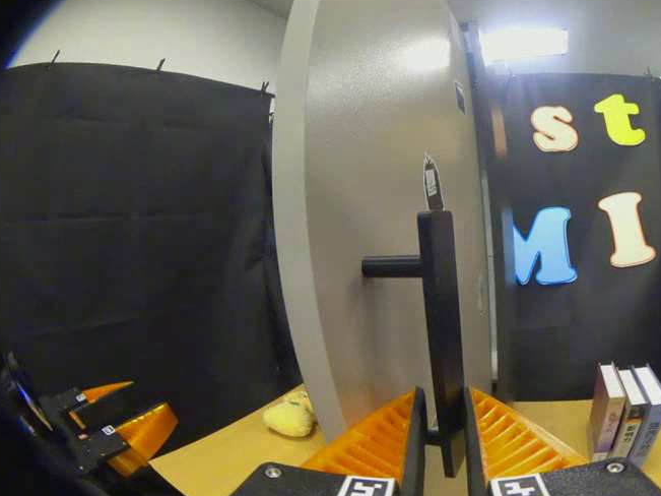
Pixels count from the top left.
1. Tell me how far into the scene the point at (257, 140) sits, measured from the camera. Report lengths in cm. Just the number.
149.7
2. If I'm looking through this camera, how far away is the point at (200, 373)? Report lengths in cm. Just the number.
116.9
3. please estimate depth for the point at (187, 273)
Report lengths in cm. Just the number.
125.2
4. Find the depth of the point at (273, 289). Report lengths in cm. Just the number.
134.7
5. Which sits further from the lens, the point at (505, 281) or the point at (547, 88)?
point at (547, 88)
